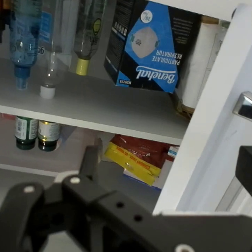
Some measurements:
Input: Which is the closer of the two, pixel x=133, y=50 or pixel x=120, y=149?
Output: pixel x=133, y=50
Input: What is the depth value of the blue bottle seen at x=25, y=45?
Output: 0.432 m
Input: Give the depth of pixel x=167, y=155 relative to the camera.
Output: 0.618 m
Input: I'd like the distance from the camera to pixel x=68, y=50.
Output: 0.489 m
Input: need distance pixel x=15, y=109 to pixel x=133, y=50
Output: 0.246 m
